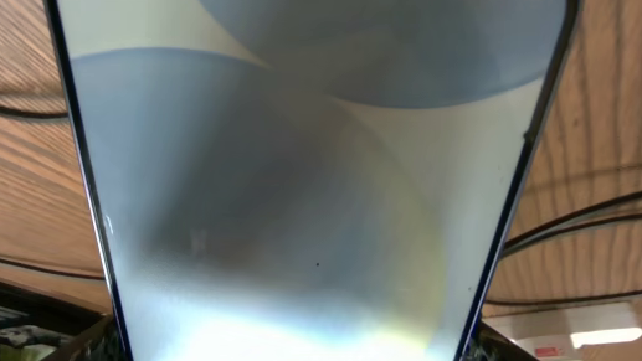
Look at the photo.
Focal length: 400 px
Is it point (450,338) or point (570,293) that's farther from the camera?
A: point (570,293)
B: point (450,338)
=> A
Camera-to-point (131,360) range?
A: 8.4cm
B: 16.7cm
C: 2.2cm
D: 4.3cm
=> A
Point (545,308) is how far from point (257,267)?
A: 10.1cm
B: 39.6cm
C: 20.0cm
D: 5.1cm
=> B
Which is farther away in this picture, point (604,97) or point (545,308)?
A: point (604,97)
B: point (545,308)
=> B
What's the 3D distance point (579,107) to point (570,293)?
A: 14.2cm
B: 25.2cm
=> B
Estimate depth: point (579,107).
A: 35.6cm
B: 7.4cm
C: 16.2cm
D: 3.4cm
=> C
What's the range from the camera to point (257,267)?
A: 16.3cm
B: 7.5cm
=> B
